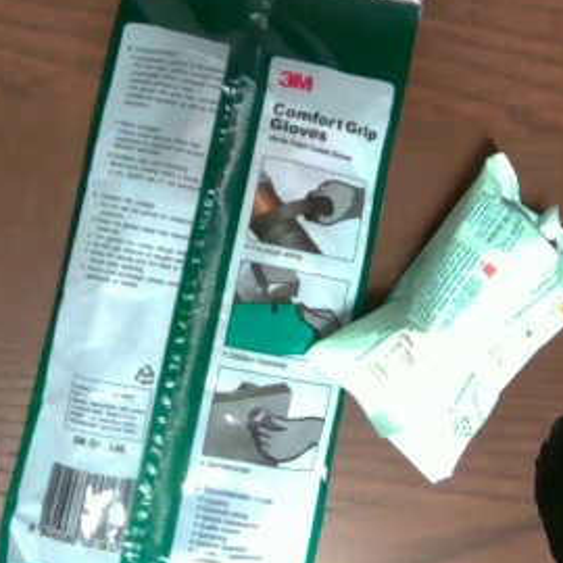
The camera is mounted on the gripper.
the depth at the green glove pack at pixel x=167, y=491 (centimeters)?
28.2
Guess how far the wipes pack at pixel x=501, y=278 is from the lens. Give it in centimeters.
28.6
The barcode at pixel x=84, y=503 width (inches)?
1.3
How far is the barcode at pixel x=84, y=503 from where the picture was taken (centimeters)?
27.8
